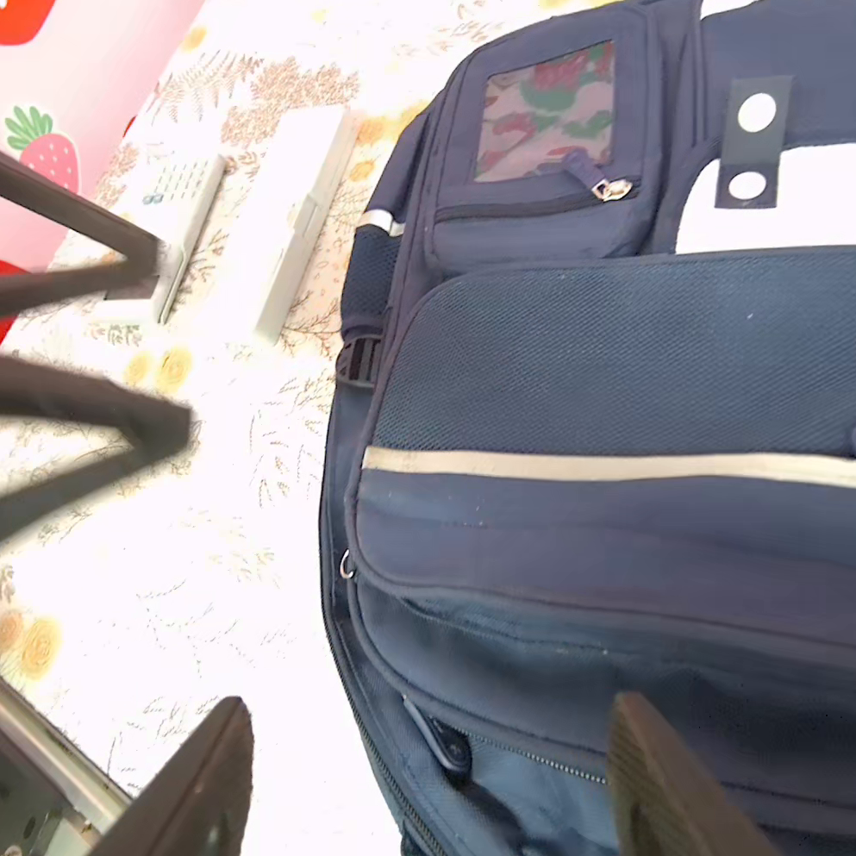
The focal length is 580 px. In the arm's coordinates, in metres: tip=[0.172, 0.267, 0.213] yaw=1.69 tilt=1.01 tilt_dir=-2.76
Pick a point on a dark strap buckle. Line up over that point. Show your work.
Dark strap buckle: pixel (356, 360)
Where the gripper would land: (560, 728)
Offset right in the picture ~ -0.102 m
Offset up in the picture ~ 0.174 m
Picture right, in the arm's axes = (cos(yaw), sin(yaw)) = (cos(1.69), sin(1.69)) = (-0.119, 0.993)
Picture up, in the arm's axes = (-sin(yaw), cos(yaw)) = (-0.993, -0.119)
Move = offset right * picture right + offset up * picture up = -0.102 * (-0.119, 0.993) + 0.174 * (-0.993, -0.119) = (-0.161, -0.122) m
New position = tip + move = (0.172, 0.267) + (-0.161, -0.122) = (0.011, 0.145) m
Distance to move = sqrt((-0.161)**2 + (-0.122)**2) = 0.202 m
Lined up before moving (within 0.02 m)? 0.202 >= 0.02, so no
